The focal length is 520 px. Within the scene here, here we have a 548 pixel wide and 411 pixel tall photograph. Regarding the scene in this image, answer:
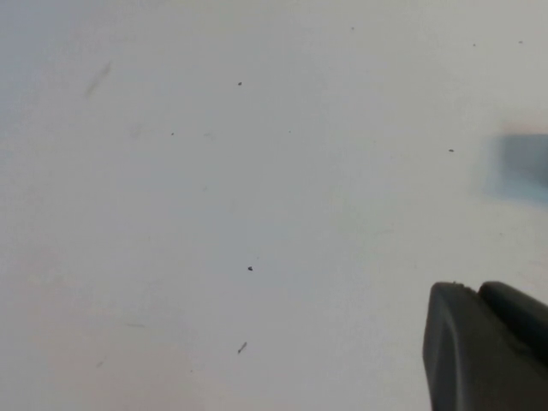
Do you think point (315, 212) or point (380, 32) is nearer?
point (315, 212)

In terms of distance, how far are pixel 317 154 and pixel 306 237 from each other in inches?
3.31

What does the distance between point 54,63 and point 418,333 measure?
1.487ft

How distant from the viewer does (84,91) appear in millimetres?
483

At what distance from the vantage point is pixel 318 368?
25.1 centimetres

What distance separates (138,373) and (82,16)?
0.502 meters

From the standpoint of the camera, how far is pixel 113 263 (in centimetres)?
31.7

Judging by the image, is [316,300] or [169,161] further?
[169,161]

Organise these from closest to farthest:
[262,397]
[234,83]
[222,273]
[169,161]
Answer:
[262,397]
[222,273]
[169,161]
[234,83]

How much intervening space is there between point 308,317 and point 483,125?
209 millimetres

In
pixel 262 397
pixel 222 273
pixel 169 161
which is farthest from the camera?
pixel 169 161

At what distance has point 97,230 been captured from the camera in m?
0.340

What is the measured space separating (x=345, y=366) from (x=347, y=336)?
0.017m

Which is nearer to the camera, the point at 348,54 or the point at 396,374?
the point at 396,374

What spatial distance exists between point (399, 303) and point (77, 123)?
1.023ft

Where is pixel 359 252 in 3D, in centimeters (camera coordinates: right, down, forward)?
(5.2, 2.3, 30.2)

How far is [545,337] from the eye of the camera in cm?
8.7

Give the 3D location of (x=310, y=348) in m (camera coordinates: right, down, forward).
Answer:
(0.020, 0.068, 0.259)

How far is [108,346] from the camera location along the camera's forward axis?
27.3 centimetres

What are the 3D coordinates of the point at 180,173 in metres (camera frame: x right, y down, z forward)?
(-0.066, -0.028, 0.376)

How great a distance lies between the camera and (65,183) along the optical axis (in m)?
0.381

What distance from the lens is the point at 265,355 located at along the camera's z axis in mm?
259

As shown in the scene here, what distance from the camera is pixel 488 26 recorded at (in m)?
0.491
